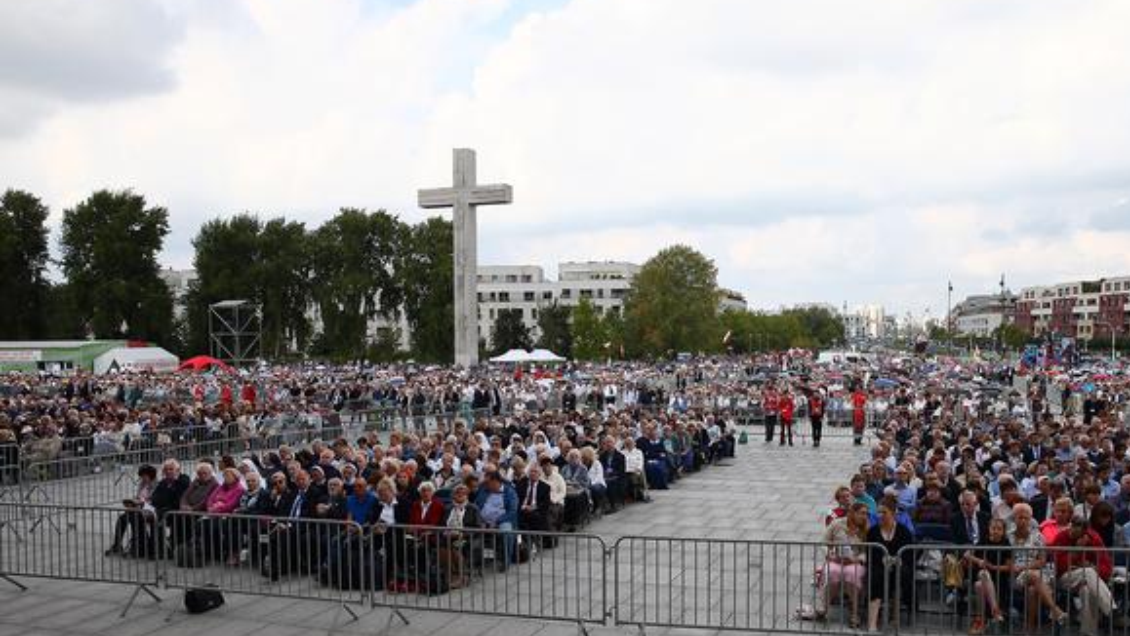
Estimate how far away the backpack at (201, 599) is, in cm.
870.3
